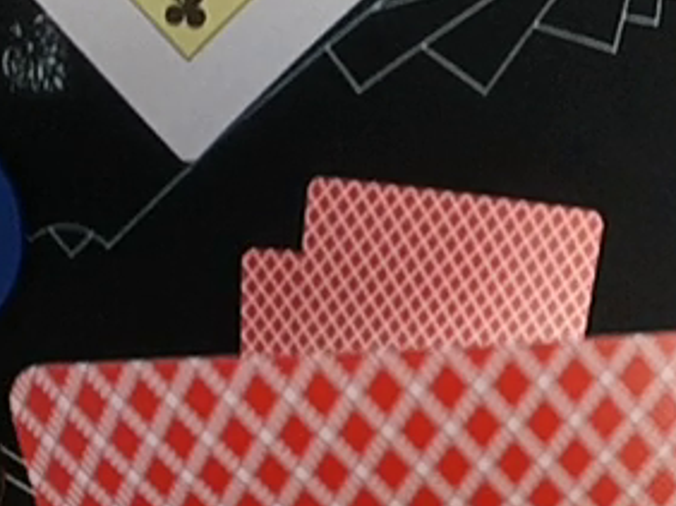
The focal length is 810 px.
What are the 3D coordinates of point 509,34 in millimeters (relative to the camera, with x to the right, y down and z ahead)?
(34, -45, 160)

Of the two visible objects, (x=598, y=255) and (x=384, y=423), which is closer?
(x=384, y=423)

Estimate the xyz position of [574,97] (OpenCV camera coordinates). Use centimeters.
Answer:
(4.8, -3.3, 16.2)

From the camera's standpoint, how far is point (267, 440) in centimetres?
4.9

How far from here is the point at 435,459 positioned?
0.159 ft

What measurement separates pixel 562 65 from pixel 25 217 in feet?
0.403

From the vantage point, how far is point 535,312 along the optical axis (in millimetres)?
171

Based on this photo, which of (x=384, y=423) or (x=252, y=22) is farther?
(x=252, y=22)

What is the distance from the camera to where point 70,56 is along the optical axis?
17.1cm

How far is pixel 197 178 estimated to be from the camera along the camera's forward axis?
0.570 ft

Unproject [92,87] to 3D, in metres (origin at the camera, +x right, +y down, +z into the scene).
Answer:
(-0.055, -0.036, 0.172)

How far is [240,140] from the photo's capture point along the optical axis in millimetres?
171

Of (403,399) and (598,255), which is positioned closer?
(403,399)

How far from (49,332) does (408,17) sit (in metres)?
0.108

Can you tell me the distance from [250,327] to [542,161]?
7.3 centimetres

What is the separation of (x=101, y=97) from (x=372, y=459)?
0.468 feet

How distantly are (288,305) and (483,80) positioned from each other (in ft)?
0.208

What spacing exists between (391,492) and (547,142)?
128 mm

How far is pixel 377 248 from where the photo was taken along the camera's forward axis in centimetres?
17.2

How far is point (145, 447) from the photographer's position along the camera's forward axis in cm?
5.1

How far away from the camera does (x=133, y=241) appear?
0.584 feet
